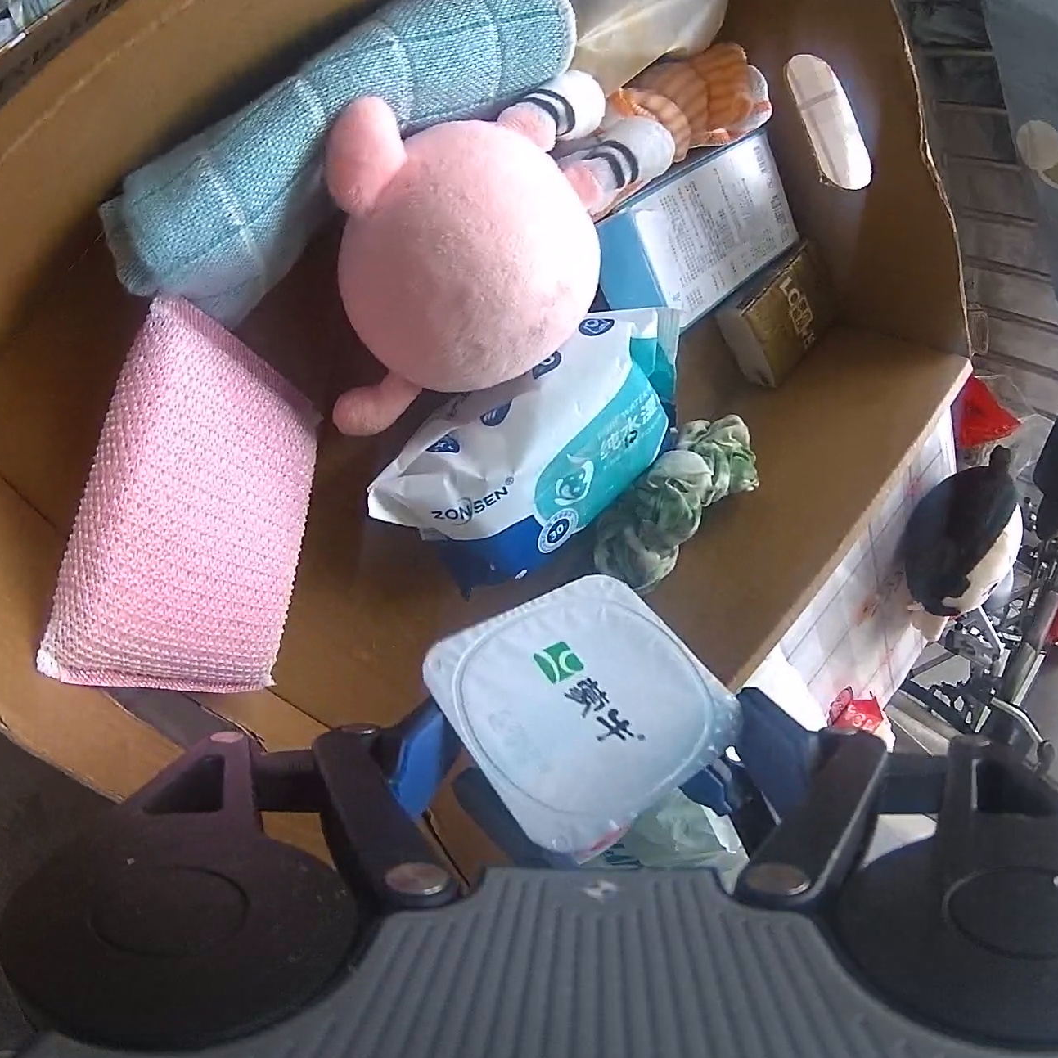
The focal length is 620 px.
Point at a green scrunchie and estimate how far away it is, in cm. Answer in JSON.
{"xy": [675, 500], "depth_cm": 26.0}
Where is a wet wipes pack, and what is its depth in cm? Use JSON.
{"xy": [544, 483], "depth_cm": 22.0}
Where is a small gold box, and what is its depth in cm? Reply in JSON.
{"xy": [773, 328], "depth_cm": 30.9}
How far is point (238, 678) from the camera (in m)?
0.173
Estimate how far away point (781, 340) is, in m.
0.316
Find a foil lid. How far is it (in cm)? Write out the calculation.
Location: (585, 713)
Endpoints: (484, 773), (675, 635)
Span in pixels = sqrt((675 - 484)^2 + (773 - 635)^2) = 236 px
Real span ≈ 5.0 cm
Distance from the camera = focal length * real span / span in pixels = 620 * 5.0 / 236 = 13.1 cm
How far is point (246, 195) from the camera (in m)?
0.115
